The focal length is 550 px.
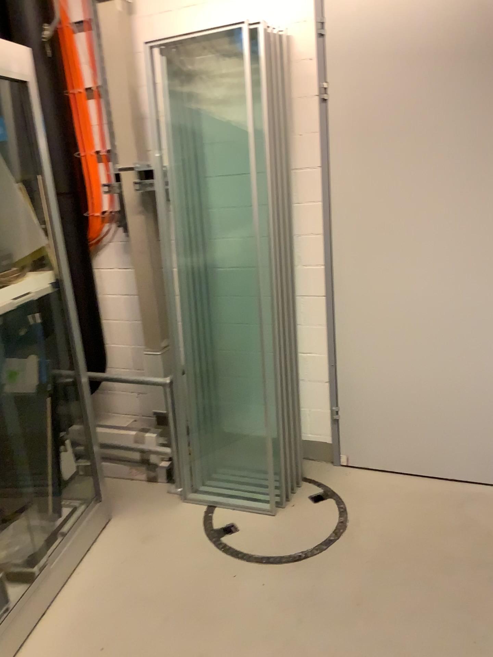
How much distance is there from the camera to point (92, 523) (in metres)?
2.46

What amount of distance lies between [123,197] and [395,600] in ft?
6.79

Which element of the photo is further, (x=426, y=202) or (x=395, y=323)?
(x=395, y=323)

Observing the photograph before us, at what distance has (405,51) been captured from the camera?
216 centimetres

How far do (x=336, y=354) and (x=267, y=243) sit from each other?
65cm

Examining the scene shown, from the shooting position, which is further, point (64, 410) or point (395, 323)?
point (64, 410)

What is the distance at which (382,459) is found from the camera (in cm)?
271

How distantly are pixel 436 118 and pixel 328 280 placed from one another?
2.68 ft

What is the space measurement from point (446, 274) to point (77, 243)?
1.87 m

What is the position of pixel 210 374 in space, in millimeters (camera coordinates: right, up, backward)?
(-190, -291, -2982)

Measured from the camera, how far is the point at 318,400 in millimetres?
2768

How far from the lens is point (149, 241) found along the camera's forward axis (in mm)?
2637

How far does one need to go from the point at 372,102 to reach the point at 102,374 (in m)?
2.01

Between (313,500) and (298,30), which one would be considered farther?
(313,500)

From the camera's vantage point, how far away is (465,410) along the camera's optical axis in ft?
8.13

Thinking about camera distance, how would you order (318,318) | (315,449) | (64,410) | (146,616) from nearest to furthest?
(146,616)
(318,318)
(315,449)
(64,410)

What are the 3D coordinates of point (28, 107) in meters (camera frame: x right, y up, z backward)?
(-1.00, 0.99, -2.53)

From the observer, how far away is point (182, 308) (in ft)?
8.33

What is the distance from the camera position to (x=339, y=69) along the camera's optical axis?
2.27 m

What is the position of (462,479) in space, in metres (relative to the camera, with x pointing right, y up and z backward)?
(1.02, -0.75, -2.57)

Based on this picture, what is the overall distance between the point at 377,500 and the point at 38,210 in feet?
6.39

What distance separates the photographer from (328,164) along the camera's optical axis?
7.87 feet

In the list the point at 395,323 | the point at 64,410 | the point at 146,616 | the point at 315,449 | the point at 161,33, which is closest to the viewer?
the point at 146,616
